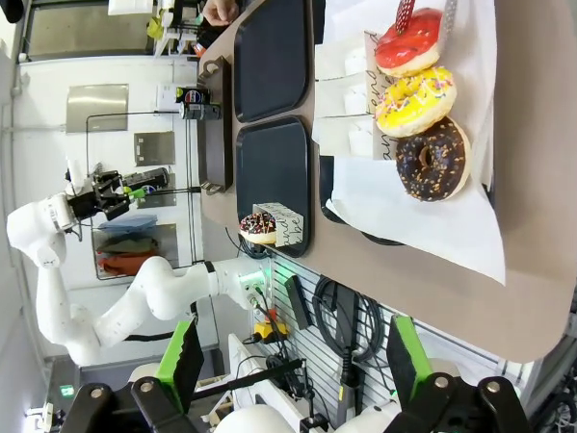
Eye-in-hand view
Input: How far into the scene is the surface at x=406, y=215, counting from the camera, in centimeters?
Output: 39.1 centimeters.
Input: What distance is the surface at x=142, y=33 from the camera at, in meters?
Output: 3.993 meters.
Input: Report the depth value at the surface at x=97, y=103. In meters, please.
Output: 3.828 meters.
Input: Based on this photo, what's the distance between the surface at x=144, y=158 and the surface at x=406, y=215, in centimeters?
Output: 436.7 centimeters.
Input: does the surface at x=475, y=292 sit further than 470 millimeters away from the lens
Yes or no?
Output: No.
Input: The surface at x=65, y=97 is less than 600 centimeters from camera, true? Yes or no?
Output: Yes.
